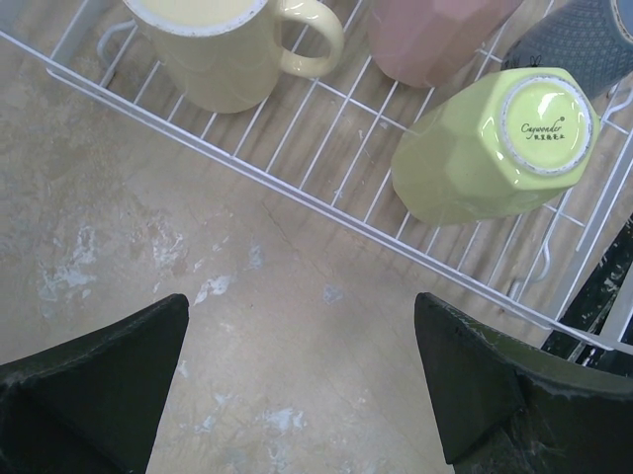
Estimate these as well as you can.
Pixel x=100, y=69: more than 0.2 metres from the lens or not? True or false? True
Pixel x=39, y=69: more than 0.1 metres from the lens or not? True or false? True
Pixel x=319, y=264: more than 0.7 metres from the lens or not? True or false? False
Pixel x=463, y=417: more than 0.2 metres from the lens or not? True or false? False
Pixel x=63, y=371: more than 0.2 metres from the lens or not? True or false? False
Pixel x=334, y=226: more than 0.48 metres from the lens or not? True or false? False
